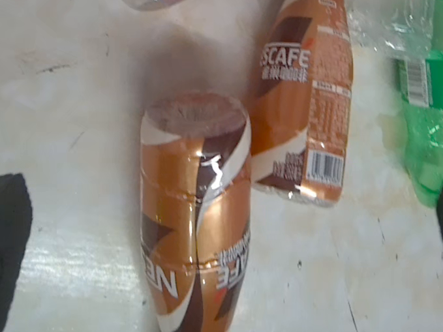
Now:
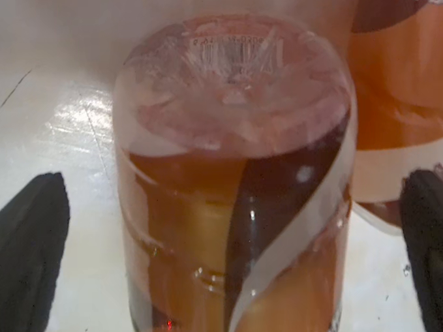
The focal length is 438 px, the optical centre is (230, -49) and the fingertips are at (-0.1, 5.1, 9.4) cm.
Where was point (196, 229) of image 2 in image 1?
[181, 175]
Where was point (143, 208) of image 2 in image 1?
[155, 170]
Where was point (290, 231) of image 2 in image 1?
[222, 173]
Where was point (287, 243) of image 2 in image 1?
[220, 179]
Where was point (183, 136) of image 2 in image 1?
[178, 131]
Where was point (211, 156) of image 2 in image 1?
[189, 138]
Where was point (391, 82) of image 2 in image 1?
[268, 119]
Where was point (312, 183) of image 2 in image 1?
[230, 150]
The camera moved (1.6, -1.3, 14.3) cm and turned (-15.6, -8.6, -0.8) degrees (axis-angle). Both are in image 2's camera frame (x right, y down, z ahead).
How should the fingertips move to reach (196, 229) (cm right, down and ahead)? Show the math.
In image 1: (181, 175)
Lens distortion: small, but non-square pixels can throw off triangulation
Depth by eye ≈ 8.7 cm
Right of the camera ≈ -0.7 cm
Down from the camera ≈ 5.2 cm
From the fingertips = (right, down, depth) - fingertips = (-0.7, 5.2, 8.7) - (-0.1, 5.1, 9.4) = (-0.6, 0.1, -0.7) cm
Is that point where the fingertips would close? yes
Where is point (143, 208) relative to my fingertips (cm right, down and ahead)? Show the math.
In image 1: (155, 170)
Lens distortion: small
Corrected for the turn = (155, 170) rotated by (15.6, 8.6, 0.8) degrees = (224, 33)
Disparity in y = 33 - 208 = -175 px
Pixels from centre = 33 - (-49) = 82 px
Depth = (focal length * move down - pixels from centre * move ahead) / disparity = (438 * (-1.3) - 82 * 14.3) / (-175) = (-569.4 - 1172.6) / (-175) = -1742 / (-175) = 10.0 cm
Right of the camera ≈ -2.0 cm
Down from the camera ≈ 5.5 cm
From the fingertips = (right, down, depth) - fingertips = (-2.0, 5.5, 10.0) - (-0.1, 5.1, 9.4) = (-1.9, 0.4, 0.6) cm
Is that point where the fingertips would close? yes
